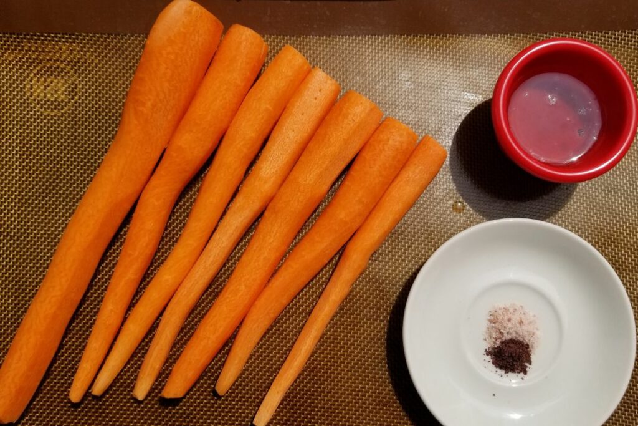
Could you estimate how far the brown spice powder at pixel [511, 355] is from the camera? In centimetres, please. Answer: 38.3
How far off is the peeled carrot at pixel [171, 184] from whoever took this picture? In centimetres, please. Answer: 38.0
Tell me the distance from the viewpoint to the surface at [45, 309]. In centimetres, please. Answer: 37.3
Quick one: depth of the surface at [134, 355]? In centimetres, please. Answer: 39.1
